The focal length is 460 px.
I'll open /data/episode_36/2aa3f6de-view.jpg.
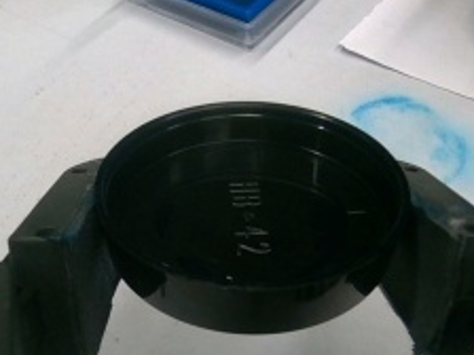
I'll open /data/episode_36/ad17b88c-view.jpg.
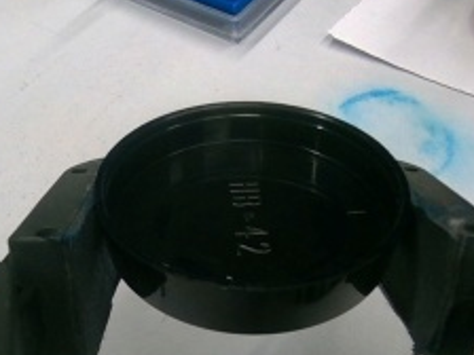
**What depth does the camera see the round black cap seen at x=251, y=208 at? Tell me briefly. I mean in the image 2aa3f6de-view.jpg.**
Looks like 107 mm.

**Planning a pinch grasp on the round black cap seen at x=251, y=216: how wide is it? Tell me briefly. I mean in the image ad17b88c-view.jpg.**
Around 57 mm, I'd say.

